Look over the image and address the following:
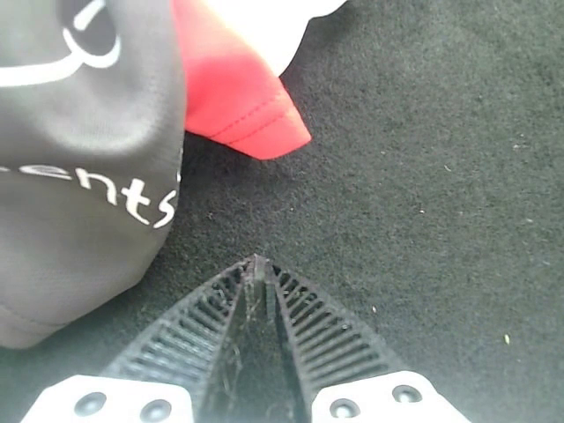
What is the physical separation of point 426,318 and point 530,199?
5.0 centimetres

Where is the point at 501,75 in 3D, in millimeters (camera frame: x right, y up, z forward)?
(69, 45, 131)

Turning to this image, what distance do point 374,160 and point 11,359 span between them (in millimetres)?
141

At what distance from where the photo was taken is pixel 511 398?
0.395ft

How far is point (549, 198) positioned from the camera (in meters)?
0.126

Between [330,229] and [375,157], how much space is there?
0.093 ft

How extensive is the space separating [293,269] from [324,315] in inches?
1.41

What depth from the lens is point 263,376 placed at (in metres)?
0.126

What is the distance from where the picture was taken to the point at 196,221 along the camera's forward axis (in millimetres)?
135

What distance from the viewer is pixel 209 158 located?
0.137m

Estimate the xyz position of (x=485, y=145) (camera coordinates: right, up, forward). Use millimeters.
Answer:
(62, 21, 129)

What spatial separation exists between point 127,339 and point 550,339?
13.5cm

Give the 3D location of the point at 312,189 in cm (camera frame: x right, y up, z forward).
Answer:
(0.7, 0.7, 13.3)

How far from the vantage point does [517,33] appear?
133 millimetres

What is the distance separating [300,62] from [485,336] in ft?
0.352

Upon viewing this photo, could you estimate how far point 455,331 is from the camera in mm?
124

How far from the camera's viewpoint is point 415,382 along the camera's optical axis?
7.6 cm

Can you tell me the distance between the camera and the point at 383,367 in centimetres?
8.2
